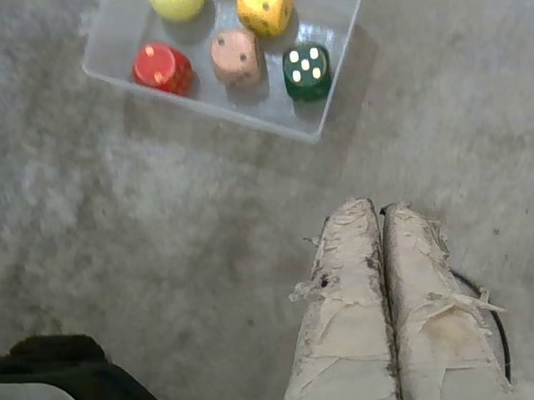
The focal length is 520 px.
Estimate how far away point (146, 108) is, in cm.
61.3
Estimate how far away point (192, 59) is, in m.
0.61
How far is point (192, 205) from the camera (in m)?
0.61
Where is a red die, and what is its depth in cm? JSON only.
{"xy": [164, 73], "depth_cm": 55.9}
